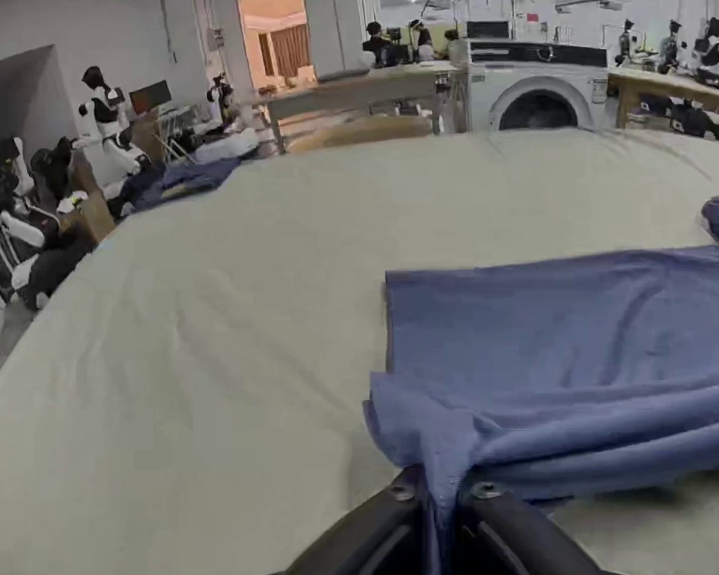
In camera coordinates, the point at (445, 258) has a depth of 41.8 centimeters.
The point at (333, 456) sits 24.3 centimeters from the camera.
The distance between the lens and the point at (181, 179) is 89.9 centimeters.
